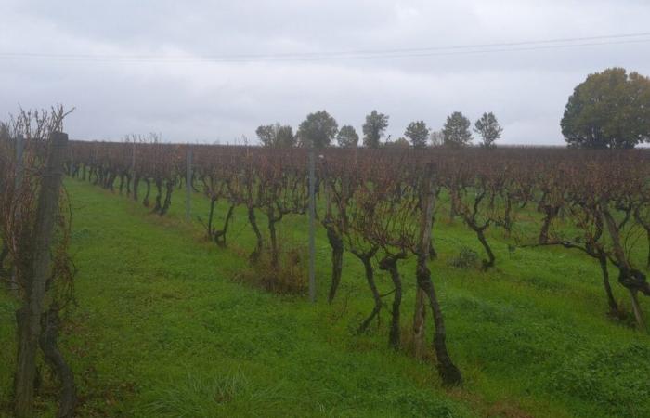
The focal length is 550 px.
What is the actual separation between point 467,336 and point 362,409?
2.71 meters

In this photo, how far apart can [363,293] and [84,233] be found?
19.5ft

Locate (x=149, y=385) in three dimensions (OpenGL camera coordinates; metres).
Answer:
(-1.47, -1.47, -4.61)

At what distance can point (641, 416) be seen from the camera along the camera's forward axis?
17.6 ft

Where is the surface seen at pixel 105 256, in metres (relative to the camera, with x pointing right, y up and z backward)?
(-3.61, -0.79, -9.06)

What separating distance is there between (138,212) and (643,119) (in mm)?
36201

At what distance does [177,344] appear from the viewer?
564 cm

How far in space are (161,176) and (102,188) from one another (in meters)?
9.06

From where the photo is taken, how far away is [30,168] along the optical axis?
188 inches

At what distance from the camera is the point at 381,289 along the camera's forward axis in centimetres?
882

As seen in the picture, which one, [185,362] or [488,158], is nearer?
[185,362]

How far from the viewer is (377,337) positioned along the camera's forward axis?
21.1 ft

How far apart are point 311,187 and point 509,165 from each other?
594 inches

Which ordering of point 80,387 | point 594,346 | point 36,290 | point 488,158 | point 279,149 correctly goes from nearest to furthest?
point 36,290
point 80,387
point 594,346
point 279,149
point 488,158

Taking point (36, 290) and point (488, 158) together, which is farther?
point (488, 158)

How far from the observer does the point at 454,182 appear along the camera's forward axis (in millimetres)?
16641

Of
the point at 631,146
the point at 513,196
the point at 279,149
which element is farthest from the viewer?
the point at 631,146

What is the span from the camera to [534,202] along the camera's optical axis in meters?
21.4

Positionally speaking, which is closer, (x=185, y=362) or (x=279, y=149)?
(x=185, y=362)

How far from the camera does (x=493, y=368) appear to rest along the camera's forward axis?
630cm

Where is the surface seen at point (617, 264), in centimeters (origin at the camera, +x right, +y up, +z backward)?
(411, -78, -773)

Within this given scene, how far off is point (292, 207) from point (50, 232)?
619cm
